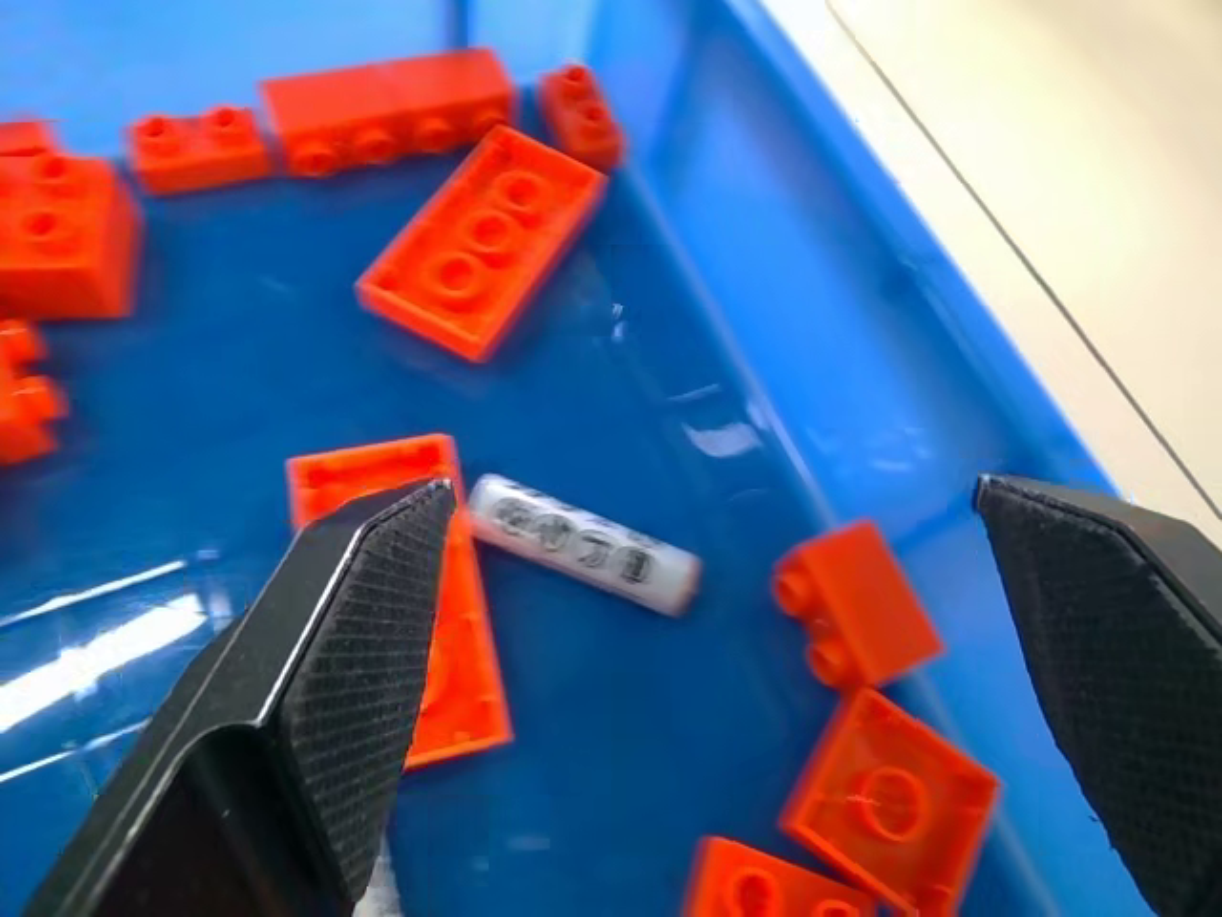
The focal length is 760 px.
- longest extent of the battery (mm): 49
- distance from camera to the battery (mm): 149
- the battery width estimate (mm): 13
